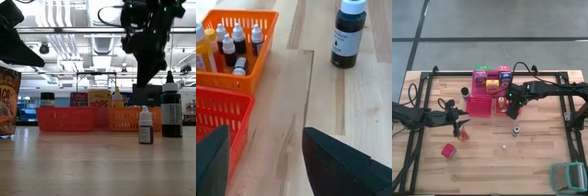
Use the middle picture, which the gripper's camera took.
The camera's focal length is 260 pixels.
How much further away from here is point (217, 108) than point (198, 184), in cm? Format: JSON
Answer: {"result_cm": 21.5}
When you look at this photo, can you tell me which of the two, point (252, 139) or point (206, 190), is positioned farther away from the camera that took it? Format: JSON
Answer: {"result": "point (252, 139)"}
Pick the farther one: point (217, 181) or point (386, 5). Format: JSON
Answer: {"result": "point (386, 5)"}
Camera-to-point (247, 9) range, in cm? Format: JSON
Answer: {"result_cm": 50.8}
